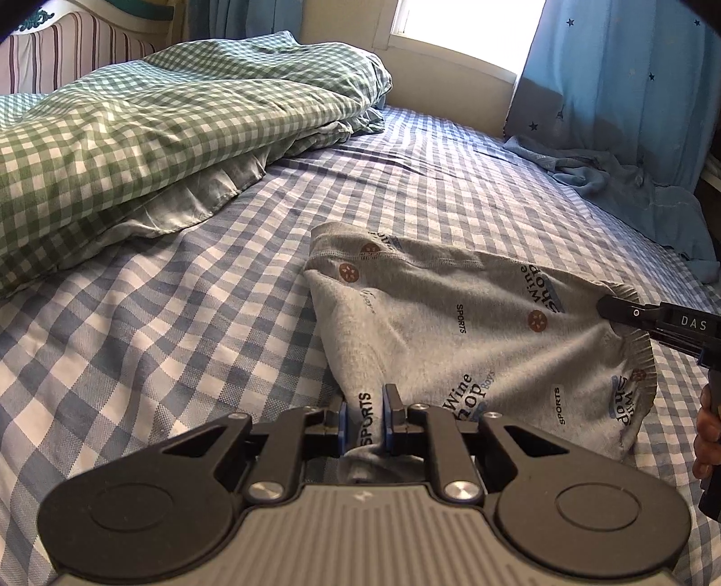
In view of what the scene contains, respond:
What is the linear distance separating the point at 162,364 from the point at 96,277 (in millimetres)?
131

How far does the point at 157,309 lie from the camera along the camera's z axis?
0.721 feet

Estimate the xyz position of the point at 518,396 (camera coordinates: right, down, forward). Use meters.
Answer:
(0.097, 0.053, 0.191)

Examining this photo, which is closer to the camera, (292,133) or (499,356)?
(499,356)

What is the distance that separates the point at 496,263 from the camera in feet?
0.794

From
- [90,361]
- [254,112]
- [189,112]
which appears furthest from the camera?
[254,112]

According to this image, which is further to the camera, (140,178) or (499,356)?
(140,178)

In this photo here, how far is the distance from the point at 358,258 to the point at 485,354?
0.371 feet

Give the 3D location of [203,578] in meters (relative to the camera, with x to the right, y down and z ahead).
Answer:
(-0.025, 0.041, 0.034)

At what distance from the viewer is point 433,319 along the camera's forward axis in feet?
0.735

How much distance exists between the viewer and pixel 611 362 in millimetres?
207

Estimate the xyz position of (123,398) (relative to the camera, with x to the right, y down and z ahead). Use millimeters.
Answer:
(-152, 54, 165)

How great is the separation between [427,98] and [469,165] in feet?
1.938

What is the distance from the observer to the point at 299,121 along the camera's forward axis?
0.415 m

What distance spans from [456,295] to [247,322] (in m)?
0.151

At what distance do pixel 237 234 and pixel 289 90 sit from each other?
298 millimetres

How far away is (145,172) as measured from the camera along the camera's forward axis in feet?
0.797

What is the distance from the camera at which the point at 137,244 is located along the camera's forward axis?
0.262m

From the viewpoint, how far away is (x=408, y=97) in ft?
3.383

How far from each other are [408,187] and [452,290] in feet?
0.999

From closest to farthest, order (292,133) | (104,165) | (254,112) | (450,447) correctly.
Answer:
(450,447), (104,165), (254,112), (292,133)

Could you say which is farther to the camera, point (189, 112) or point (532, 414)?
point (189, 112)

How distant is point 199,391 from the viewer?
0.185m
